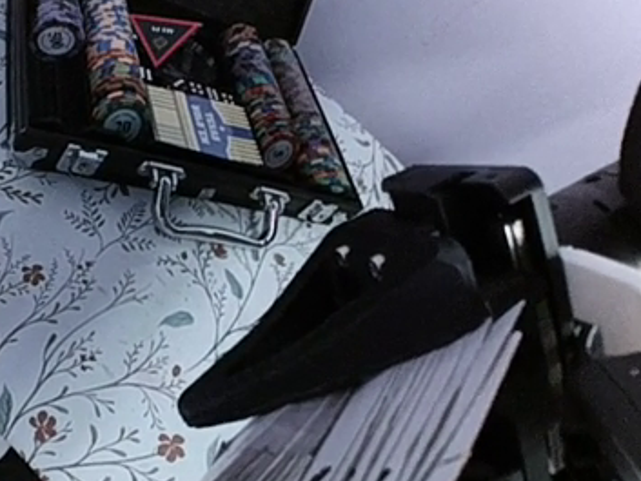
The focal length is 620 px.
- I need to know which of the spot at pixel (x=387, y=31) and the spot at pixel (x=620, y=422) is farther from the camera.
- The spot at pixel (x=387, y=31).
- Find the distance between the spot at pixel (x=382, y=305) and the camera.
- 5.6 inches.
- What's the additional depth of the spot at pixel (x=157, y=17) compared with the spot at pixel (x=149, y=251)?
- 4.3 inches.
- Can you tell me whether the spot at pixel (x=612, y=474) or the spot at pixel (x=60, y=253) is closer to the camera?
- The spot at pixel (x=612, y=474).
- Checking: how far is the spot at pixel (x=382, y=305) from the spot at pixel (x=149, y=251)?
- 10.7 inches.
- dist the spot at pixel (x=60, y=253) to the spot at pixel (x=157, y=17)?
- 10.0 inches.
